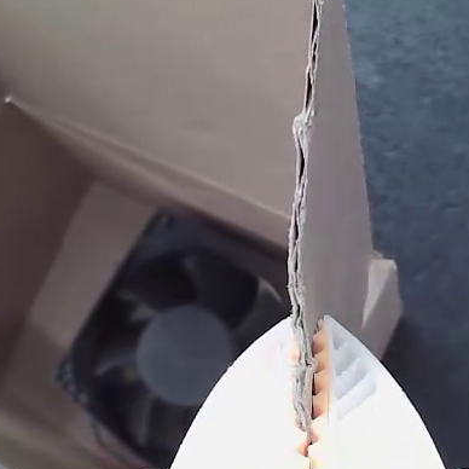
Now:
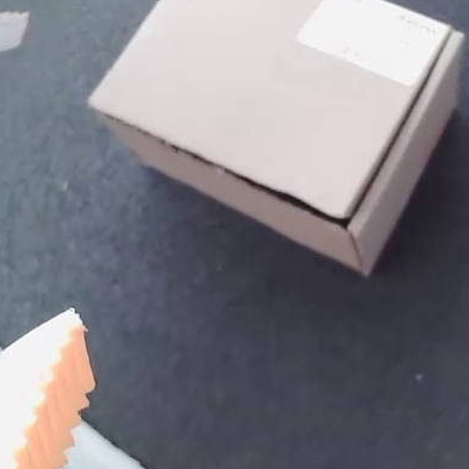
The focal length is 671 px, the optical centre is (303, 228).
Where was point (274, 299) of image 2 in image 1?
out of view
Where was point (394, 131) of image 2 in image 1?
hidden
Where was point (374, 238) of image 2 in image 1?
out of view
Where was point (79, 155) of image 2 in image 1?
out of view
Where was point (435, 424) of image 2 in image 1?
out of view
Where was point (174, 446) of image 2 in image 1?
out of view
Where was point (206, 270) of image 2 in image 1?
out of view
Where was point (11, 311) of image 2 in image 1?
out of view
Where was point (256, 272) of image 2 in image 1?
out of view
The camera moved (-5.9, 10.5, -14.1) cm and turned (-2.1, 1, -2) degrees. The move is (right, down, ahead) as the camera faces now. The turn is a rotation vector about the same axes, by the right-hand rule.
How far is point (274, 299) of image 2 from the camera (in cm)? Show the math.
Match in image 1: out of view, so can't triangulate
Estimated depth ≈ 40.4 cm
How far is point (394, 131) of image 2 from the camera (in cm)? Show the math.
Match in image 1: hidden, so can't triangulate
Estimated depth ≈ 31.8 cm
